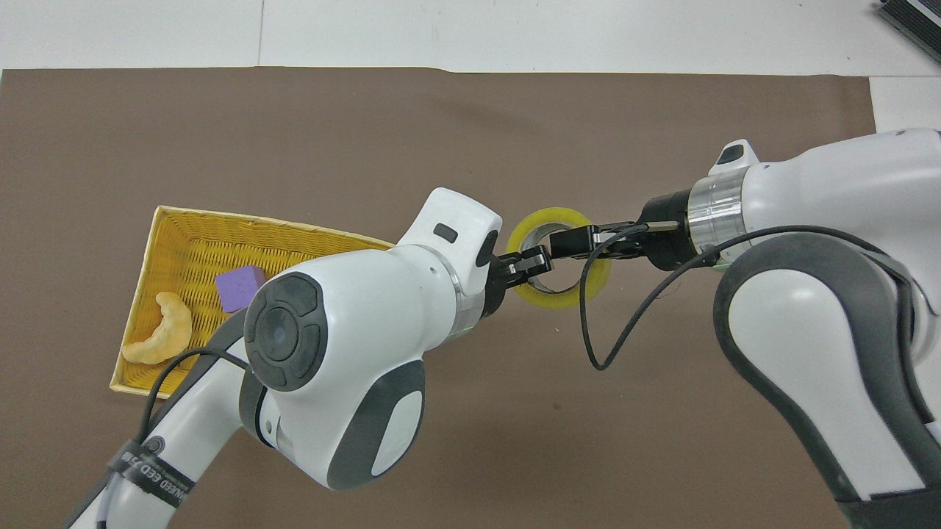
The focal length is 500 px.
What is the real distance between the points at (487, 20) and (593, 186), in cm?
37.6
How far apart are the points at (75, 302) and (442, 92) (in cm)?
73.0
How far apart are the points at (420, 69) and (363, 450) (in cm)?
75.5
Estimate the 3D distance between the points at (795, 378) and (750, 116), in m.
0.786
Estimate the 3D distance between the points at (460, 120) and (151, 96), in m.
0.569
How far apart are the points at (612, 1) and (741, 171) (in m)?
0.692
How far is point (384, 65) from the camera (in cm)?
93.0
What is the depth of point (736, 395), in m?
0.854
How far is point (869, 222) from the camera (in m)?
0.342
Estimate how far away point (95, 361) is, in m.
0.851
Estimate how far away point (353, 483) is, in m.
0.357
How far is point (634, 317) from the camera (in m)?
0.867
